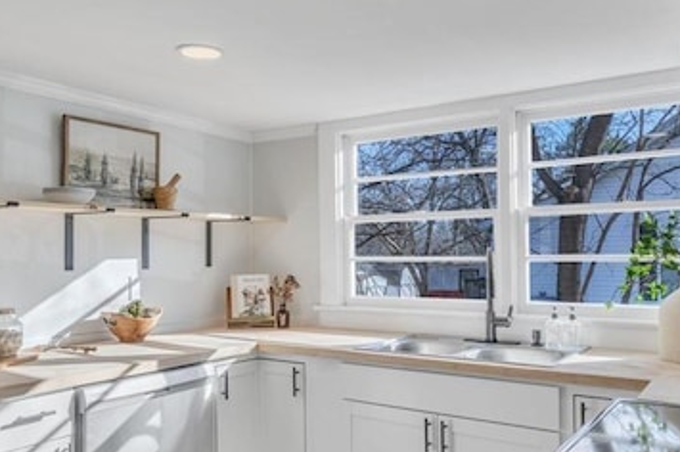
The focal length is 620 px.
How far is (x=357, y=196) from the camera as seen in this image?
11.9 feet

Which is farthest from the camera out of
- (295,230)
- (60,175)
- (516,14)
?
(295,230)

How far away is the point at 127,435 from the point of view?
2310 mm

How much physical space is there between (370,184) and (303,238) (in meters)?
0.51

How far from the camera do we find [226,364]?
278cm

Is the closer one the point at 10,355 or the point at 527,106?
the point at 10,355

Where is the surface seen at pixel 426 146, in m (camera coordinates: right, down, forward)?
(0.47, -0.43, 3.41)

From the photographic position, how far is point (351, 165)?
12.0 feet

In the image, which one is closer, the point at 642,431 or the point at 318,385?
the point at 642,431

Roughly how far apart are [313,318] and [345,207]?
2.25ft

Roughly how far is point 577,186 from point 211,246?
202 cm

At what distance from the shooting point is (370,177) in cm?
358

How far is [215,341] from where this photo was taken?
2.93m

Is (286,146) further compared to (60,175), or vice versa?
(286,146)

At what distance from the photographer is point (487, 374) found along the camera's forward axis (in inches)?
88.3

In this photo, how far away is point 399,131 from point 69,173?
1699 millimetres

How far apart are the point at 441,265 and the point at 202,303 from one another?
1382mm

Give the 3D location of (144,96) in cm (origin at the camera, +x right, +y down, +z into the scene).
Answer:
(-94, -61, 305)

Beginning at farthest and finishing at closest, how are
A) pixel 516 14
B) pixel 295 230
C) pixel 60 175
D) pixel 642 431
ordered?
pixel 295 230 → pixel 60 175 → pixel 516 14 → pixel 642 431

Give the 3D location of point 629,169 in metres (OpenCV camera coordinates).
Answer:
(1.32, -0.25, 2.83)

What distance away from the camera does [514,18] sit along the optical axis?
210 centimetres

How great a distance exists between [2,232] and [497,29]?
84.3 inches

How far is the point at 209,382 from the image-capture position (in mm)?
2678
